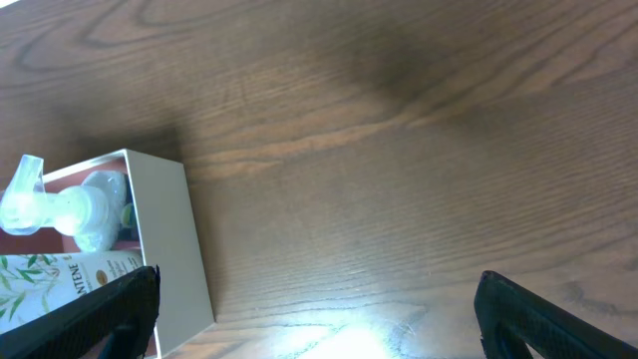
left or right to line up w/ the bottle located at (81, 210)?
For the bottle located at (81, 210), it's left.
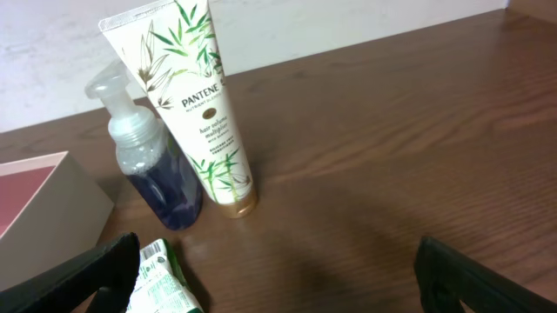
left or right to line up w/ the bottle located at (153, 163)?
For the bottle located at (153, 163), it's left.
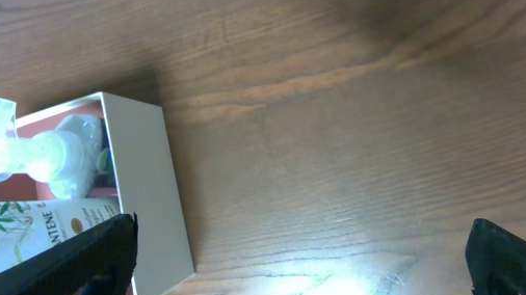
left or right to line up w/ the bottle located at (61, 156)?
For the bottle located at (61, 156), it's left.
